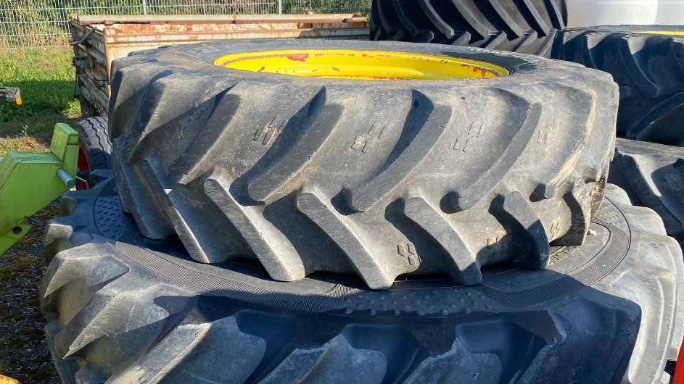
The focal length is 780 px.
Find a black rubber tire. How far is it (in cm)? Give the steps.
Position in the image: (361, 161)
Opposite edges: (114, 153), (605, 168)
Span in the image = sqrt((605 - 114)^2 + (168 - 153)^2) = 491 px
Physical span: about 138.0 cm
Depth = focal length * physical span / span in the image = 780 * 138.0 / 491 = 219.2 cm
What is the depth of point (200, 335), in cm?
212.3
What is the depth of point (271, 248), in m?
2.21
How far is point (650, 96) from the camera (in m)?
2.99
